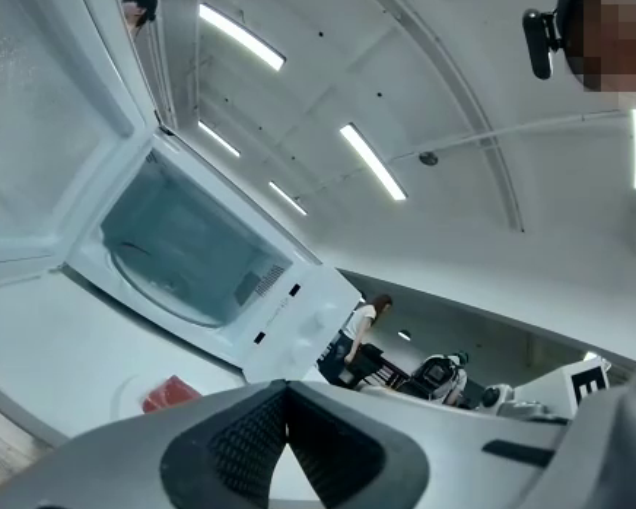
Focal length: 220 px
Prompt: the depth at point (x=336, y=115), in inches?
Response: 134.9 inches

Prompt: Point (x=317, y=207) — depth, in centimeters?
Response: 576.9 centimeters

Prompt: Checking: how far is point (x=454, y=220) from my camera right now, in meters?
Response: 3.379 meters

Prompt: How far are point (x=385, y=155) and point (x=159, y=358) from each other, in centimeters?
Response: 400.0 centimeters

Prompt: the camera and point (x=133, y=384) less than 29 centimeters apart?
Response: yes

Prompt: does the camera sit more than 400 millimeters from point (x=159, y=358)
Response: no

